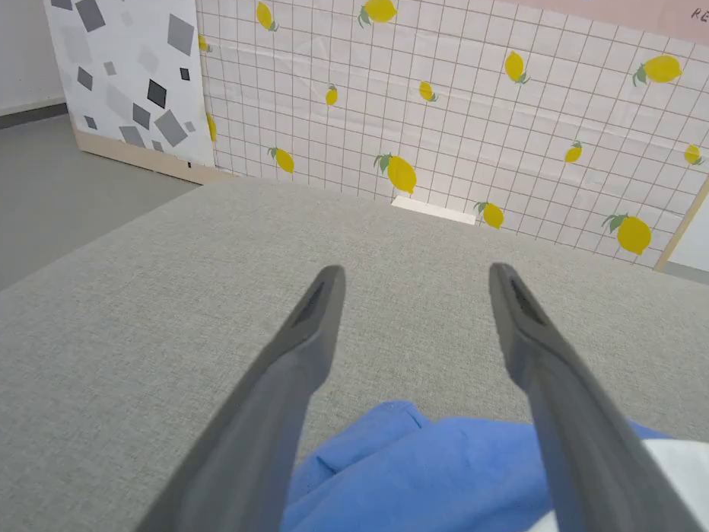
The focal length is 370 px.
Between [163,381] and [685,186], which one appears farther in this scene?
[685,186]

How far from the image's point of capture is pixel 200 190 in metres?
0.484

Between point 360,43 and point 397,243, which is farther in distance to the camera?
point 360,43

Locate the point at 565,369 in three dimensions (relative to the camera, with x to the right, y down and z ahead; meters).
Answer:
(0.040, 0.020, 0.067)

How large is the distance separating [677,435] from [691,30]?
778 mm

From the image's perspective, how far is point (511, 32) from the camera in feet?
2.251

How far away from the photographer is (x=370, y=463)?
0.171 meters

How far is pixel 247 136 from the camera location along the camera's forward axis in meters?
1.042

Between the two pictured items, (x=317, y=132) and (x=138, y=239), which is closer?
(x=138, y=239)

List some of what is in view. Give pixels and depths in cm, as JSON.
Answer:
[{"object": "lemon-printed grid panel", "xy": [449, 105], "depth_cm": 80.4}]

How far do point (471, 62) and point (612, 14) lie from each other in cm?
27.4

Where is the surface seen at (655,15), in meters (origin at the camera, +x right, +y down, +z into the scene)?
(0.554, -0.466, 0.582)

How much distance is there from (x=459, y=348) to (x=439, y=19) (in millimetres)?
741

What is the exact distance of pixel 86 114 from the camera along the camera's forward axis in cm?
119.4

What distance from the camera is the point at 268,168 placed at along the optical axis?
107.2 cm

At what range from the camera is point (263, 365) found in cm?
7.8

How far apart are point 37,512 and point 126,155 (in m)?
1.276

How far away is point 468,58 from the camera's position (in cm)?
74.1
